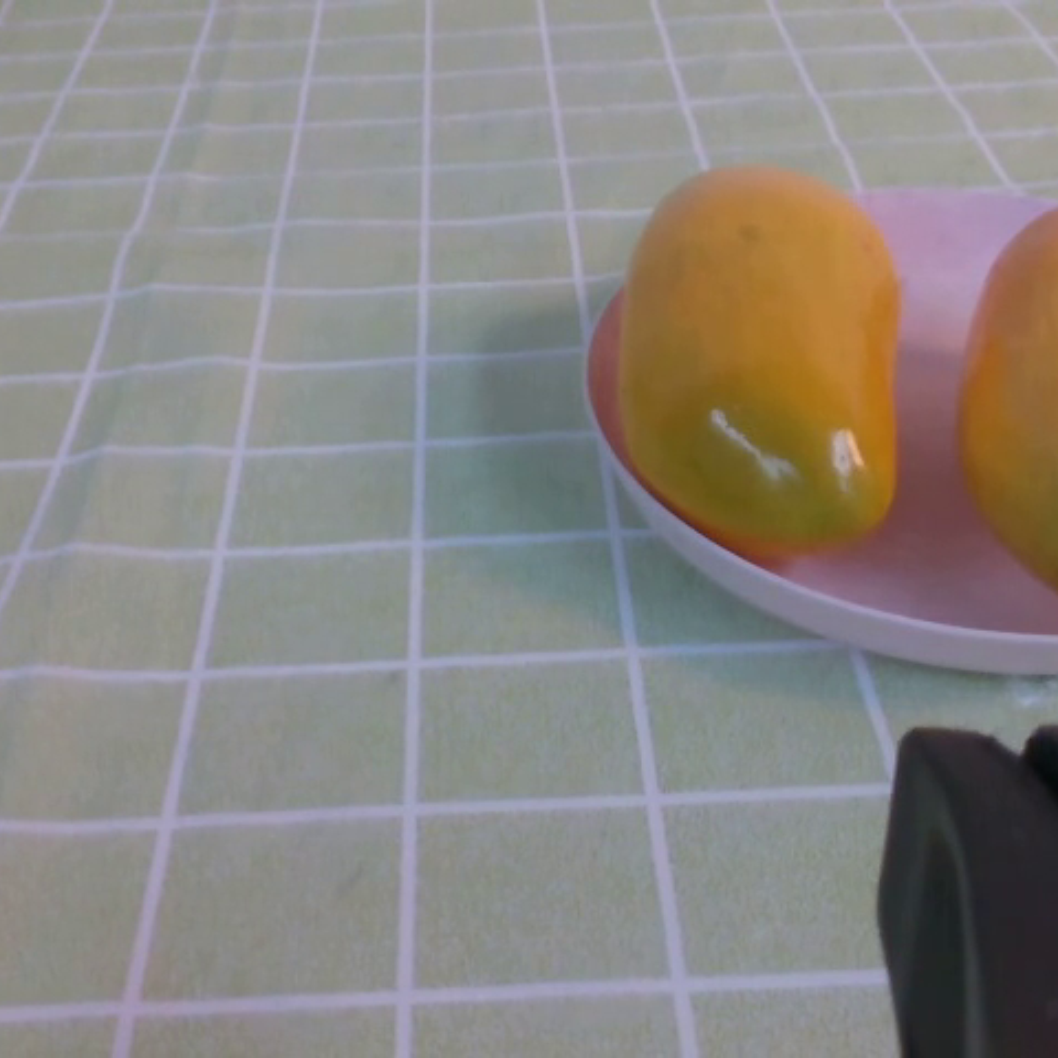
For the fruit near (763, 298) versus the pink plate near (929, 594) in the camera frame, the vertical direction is up.
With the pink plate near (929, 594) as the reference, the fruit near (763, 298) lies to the left in the picture.
